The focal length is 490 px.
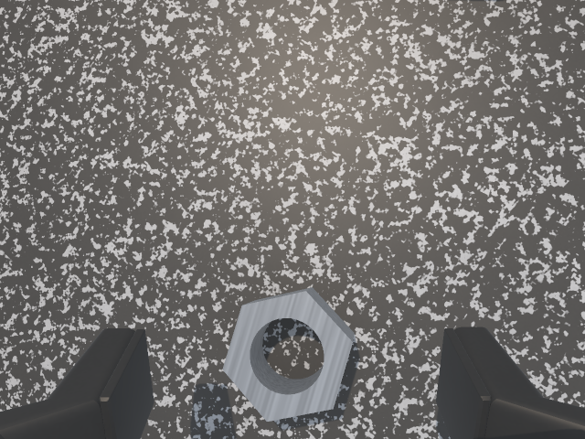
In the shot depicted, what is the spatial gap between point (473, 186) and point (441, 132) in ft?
0.06

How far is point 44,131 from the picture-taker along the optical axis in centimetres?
16.9

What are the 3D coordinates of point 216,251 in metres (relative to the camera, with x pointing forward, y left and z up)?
(0.157, 0.024, -0.010)

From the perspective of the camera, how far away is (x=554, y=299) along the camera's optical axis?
5.55 inches

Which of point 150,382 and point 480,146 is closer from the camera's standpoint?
point 150,382

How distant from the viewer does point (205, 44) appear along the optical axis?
163 millimetres

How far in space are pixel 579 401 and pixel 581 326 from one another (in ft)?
0.07

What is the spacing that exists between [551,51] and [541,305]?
0.07 meters

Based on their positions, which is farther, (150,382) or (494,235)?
(494,235)

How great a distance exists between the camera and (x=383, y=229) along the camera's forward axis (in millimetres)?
150

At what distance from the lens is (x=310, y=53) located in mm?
157

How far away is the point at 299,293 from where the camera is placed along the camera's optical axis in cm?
13.5

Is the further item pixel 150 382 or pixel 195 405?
pixel 195 405

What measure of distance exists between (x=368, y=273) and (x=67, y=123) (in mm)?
113

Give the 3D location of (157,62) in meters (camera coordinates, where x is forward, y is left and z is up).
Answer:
(0.165, 0.045, 0.053)

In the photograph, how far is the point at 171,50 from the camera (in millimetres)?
164

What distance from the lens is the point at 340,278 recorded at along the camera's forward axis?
0.493ft
